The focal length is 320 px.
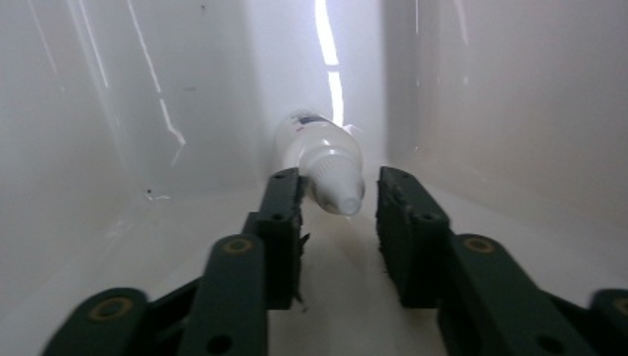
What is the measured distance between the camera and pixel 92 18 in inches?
5.37

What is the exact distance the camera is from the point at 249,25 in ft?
0.483

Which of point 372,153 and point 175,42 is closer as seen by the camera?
point 175,42

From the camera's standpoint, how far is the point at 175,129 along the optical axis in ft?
0.507

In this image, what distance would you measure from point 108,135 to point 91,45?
40 millimetres

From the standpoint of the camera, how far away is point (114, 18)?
0.452ft

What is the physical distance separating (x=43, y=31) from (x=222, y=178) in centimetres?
9.6

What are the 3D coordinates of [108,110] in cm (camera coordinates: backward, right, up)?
(-14.8, -9.4, 3.1)

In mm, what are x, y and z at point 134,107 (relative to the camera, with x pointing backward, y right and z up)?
(-149, -83, 33)

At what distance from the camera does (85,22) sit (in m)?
0.136

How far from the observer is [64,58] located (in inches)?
5.43

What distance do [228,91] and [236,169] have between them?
39 mm

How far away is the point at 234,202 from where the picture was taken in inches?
6.27

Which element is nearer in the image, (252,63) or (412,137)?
(252,63)

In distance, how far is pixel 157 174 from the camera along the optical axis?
0.159m

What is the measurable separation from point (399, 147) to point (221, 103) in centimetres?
9.5
